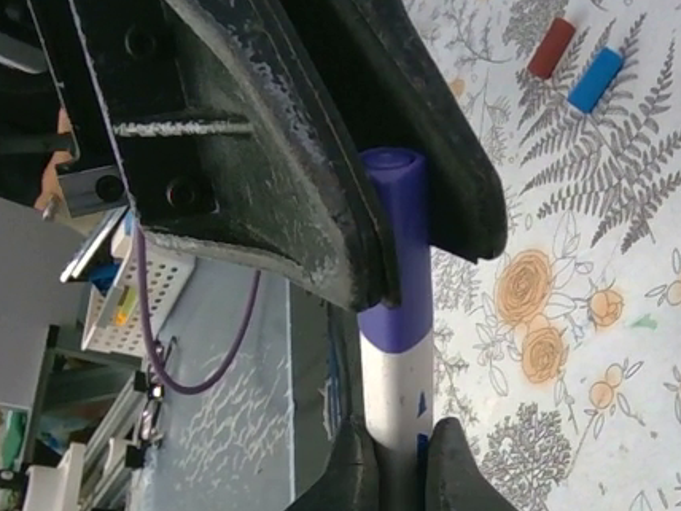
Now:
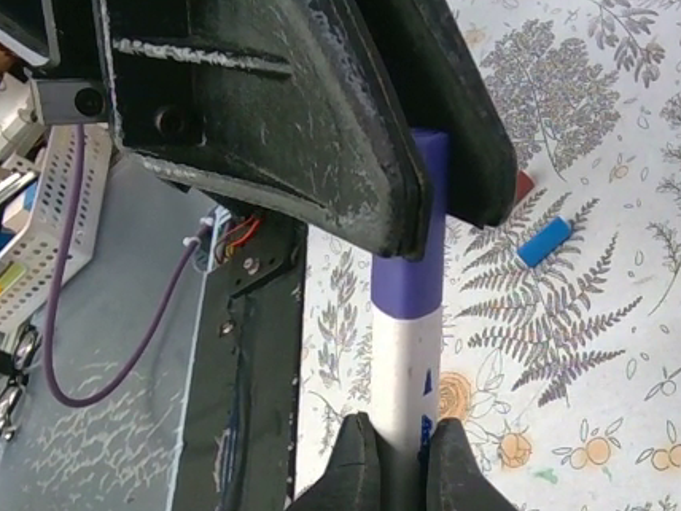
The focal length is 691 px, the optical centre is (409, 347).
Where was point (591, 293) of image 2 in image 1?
[657, 115]
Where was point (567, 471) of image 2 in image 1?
[666, 311]
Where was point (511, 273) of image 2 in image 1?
[568, 127]
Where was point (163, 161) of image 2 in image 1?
moved
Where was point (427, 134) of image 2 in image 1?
moved
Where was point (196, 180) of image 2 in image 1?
moved
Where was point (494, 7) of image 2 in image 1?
out of view
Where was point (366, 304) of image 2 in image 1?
hidden
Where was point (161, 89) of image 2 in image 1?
moved
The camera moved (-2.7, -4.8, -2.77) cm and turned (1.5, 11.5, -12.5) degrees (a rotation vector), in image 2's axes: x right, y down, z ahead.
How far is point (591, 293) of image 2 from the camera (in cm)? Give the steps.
Same point in image 1: (657, 115)
Lens distortion: small
Corrected for the turn = (657, 115) rotated by (-1.5, -11.5, 12.5) degrees = (548, 188)
Shift in y = 188 - 293 = -105 px
Pixels from centre = 188 - 347 = -159 px
Depth = (focal length * move down - pixels from centre * move ahead) / shift = (691 * (-4.8) - (-159) * (-2.77)) / (-105) = (-3316.8 - 440.43) / (-105) = -3757.23 / (-105) = 35.8 cm
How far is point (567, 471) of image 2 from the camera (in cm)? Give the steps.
Same point in image 1: (666, 311)
Lens distortion: small
Corrected for the turn = (666, 311) rotated by (-1.5, -11.5, 12.5) degrees = (518, 369)
Shift in y = 369 - 471 = -102 px
Pixels from centre = 369 - 347 = 22 px
Depth = (focal length * move down - pixels from centre * move ahead) / shift = (691 * (-4.8) - 22 * (-2.77)) / (-102) = (-3316.8 - (-60.94)) / (-102) = -3255.86 / (-102) = 31.9 cm
